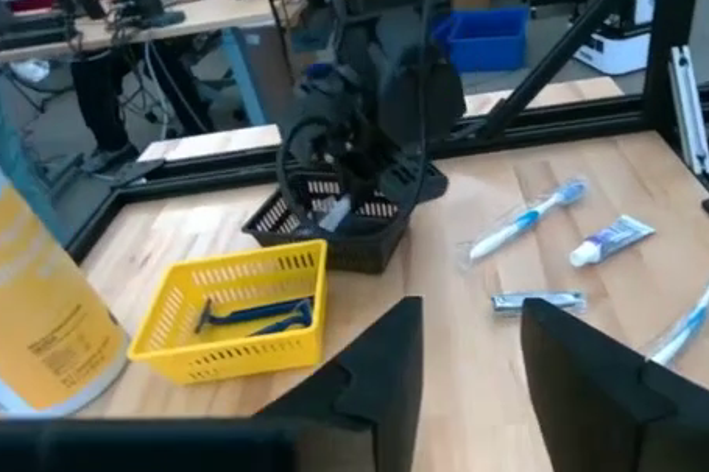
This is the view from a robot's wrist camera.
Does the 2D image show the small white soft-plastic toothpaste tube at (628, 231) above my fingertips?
Yes.

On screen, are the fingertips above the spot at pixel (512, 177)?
No.

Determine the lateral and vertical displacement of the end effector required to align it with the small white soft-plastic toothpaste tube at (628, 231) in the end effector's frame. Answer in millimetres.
Right 184 mm / down 108 mm.

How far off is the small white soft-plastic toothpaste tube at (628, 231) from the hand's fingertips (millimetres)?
Roughly 427 mm.

